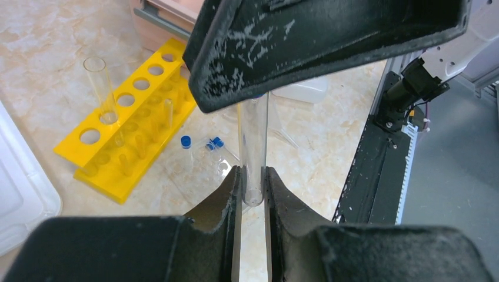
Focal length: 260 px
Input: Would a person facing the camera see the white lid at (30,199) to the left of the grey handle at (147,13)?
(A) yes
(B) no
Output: (B) no
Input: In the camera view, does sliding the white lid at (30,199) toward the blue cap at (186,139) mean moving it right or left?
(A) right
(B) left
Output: (A) right
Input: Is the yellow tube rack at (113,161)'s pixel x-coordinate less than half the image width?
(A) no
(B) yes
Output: (B) yes
